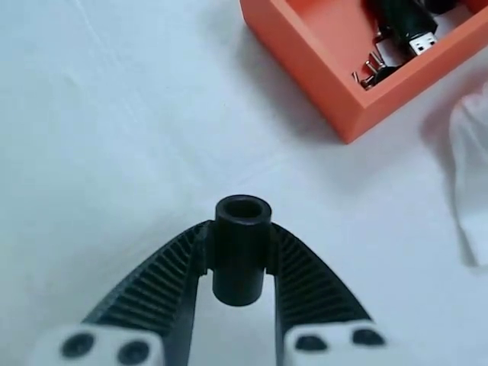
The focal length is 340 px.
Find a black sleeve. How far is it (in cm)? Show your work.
Location: (242, 255)
Endpoints: (233, 306), (246, 195)
Size in the image = sqrt((246 - 233)**2 + (306 - 195)**2) = 112 px
Physical size ~ 4.3 cm
Distance = focal length * physical size / size in the image = 340 * 4.3 / 112 = 13.1 cm
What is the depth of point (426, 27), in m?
0.180
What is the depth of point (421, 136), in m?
0.184
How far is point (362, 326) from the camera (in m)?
0.079
